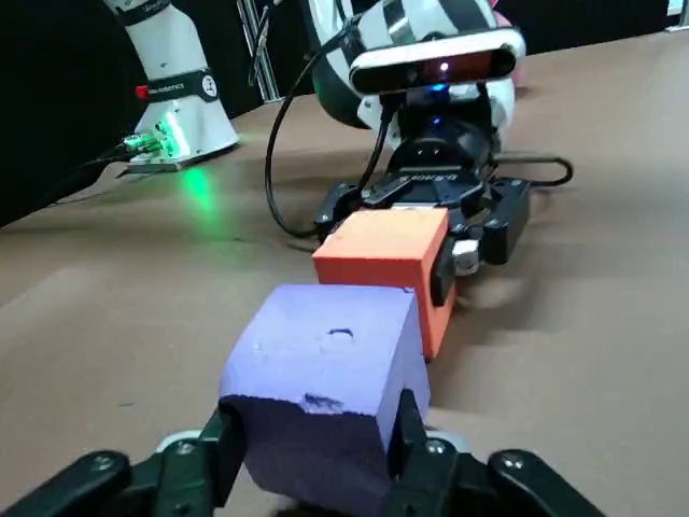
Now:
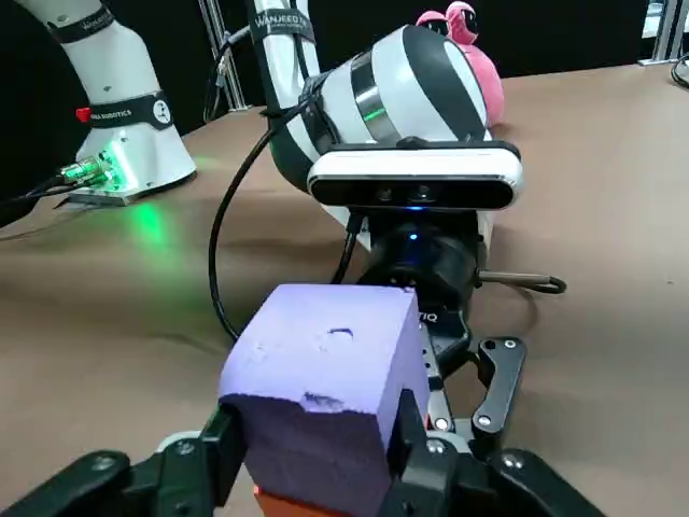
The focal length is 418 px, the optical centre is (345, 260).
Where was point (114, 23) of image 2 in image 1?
[170, 5]
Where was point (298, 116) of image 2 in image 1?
[338, 49]
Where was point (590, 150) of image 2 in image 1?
[611, 95]
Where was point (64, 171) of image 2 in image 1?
[126, 140]
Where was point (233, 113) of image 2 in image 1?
[268, 104]
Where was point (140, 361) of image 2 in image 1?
[204, 257]
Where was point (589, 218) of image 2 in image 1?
[605, 139]
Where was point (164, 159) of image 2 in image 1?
[211, 129]
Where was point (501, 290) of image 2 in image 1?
hidden
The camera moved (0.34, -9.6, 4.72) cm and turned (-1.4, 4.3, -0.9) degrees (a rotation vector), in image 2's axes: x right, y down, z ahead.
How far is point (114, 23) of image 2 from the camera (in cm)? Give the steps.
Same point in image 1: (170, 5)
Lens distortion: small
Corrected for the turn = (170, 5) rotated by (1.4, -4.3, 0.9) degrees = (133, -22)
Shift in y = -22 - 23 = -45 px
Pixels from centre = -22 - 260 = -282 px
Depth = (focal length × move down - pixels from centre × move ahead) / shift = (418 × (-9.6) - (-282) × 4.72) / (-45) = (-4012.8 - (-1331.04)) / (-45) = -2681.76 / (-45) = 59.6 cm
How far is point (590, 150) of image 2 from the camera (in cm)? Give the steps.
Same point in image 1: (611, 95)
Lens distortion: small
Corrected for the turn = (611, 95) rotated by (1.4, -4.3, 0.9) degrees = (574, 94)
Shift in y = 94 - 150 = -56 px
Pixels from centre = 94 - 260 = -166 px
Depth = (focal length × move down - pixels from centre × move ahead) / shift = (418 × (-9.6) - (-166) × 4.72) / (-56) = (-4012.8 - (-783.52)) / (-56) = -3229.28 / (-56) = 57.7 cm
